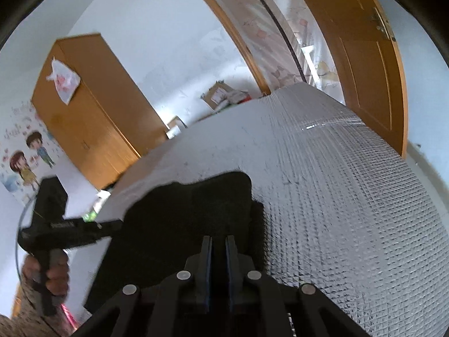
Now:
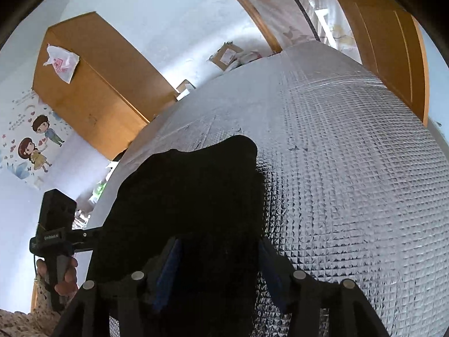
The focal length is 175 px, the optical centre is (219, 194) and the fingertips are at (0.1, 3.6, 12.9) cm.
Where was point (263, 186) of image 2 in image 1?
[263, 213]
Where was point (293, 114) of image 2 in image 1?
[285, 153]
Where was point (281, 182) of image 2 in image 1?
[278, 210]
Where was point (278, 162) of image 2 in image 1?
[274, 194]
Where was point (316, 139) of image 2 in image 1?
[305, 174]
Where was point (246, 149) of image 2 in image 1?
[246, 183]
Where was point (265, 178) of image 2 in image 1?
[264, 207]
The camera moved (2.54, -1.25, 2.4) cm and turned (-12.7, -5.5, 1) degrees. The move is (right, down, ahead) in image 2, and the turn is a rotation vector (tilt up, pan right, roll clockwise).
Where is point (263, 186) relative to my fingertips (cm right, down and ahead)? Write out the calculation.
Same point in image 1: (263, 213)
Lens distortion: small
Without the rotation = (263, 213) rotated by (12.7, 5.5, -1) degrees = (281, 173)
Shift in x = 281 − 263 = 18 px
Pixels from centre = 281 − 219 = 62 px
Depth = (focal length × move right − pixels from centre × move ahead) / shift = (175 × 2.54 − 62 × 2.4) / 18 = (444.5 − 148.8) / 18 = 295.7 / 18 = 16.4 cm
Right of the camera ≈ 4.3 cm
Down from the camera ≈ -0.7 cm
From the fingertips = (right, down, depth) − fingertips = (4.3, -0.7, 16.4) − (0.1, 3.6, 12.9) = (4.2, -4.3, 3.5) cm
Is that point where the fingertips would close? no
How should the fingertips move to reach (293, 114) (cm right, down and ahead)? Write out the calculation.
Same point in image 1: (285, 153)
Lens distortion: too large to triangulate
Depth ≈ 18.7 cm
Right of the camera ≈ 9.3 cm
Down from the camera ≈ -9.8 cm
From the fingertips = (right, down, depth) − fingertips = (9.3, -9.8, 18.7) − (0.1, 3.6, 12.9) = (9.2, -13.4, 5.8) cm
Is that point where the fingertips would close? no
